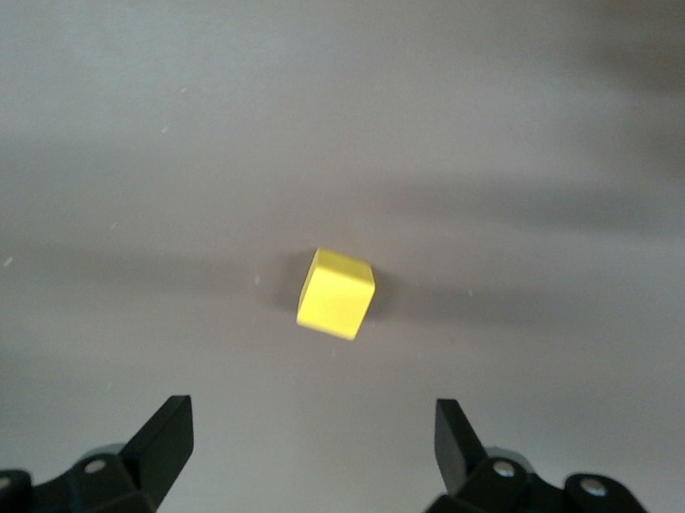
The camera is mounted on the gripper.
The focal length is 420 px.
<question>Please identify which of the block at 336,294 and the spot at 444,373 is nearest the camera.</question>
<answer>the block at 336,294</answer>
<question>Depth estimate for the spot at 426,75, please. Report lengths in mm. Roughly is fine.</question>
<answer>~314 mm</answer>
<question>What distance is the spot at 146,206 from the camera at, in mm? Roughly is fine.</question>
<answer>~349 mm</answer>
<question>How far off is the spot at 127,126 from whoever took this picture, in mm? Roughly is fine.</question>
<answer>~327 mm</answer>
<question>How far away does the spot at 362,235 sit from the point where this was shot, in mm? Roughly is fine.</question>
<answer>~358 mm</answer>
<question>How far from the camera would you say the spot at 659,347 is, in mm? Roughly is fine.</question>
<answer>~396 mm</answer>
